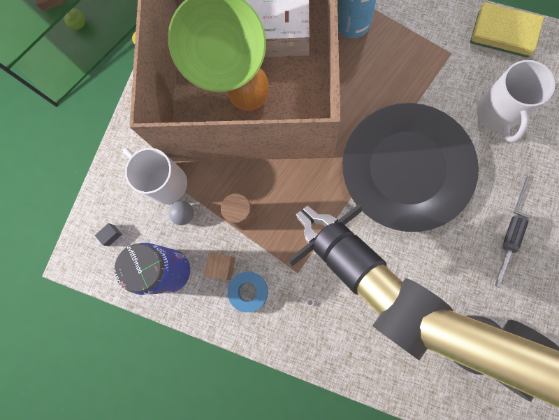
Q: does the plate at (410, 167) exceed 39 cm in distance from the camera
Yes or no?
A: yes
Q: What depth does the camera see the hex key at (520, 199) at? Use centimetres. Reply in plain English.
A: The camera is separated from the hex key at (520, 199) by 70.9 cm.
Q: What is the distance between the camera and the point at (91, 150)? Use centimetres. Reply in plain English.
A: From the lens, the point at (91, 150) is about 172.3 cm away.
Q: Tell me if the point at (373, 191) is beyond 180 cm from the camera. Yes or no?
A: no
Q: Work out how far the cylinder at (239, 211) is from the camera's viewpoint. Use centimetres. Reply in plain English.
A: The depth of the cylinder at (239, 211) is 65.2 cm.
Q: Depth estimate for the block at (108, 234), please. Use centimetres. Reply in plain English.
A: The range from the camera to the block at (108, 234) is 73.0 cm.
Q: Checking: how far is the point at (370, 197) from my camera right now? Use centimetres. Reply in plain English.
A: The range from the camera to the point at (370, 197) is 72.1 cm.
